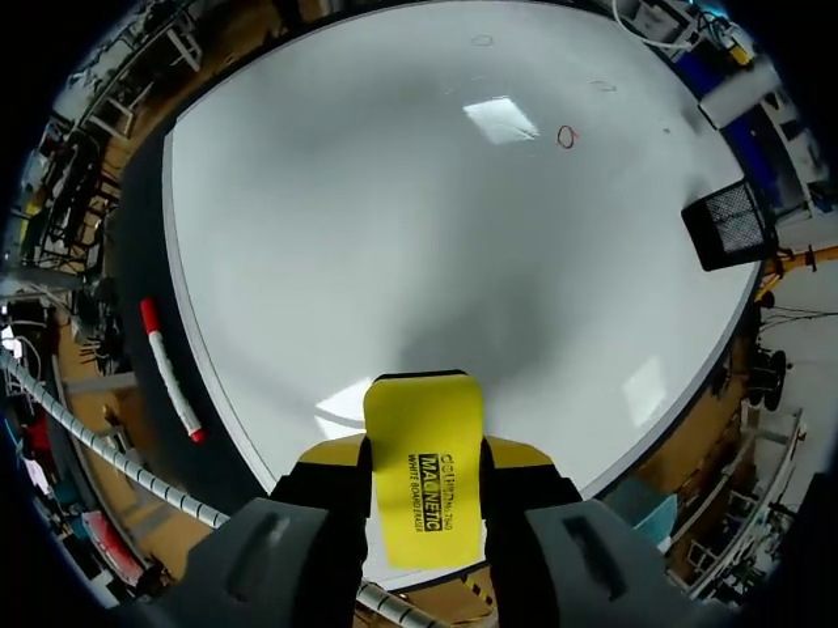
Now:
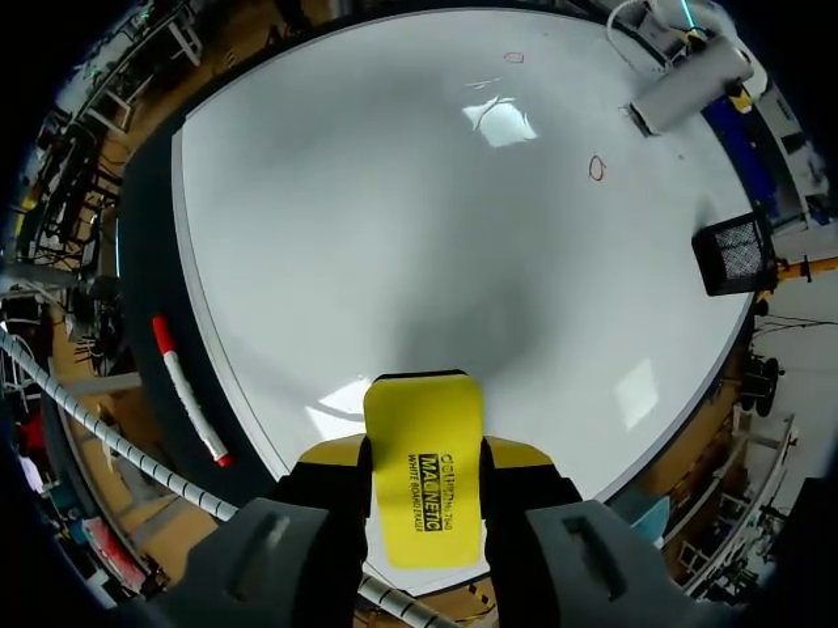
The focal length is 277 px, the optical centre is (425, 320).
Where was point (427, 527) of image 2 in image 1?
moved
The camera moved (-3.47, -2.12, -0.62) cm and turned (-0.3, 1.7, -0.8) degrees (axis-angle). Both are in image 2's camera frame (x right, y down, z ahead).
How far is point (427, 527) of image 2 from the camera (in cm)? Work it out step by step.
Same point in image 1: it moved, so can't triangulate
Estimated depth ≈ 8.8 cm
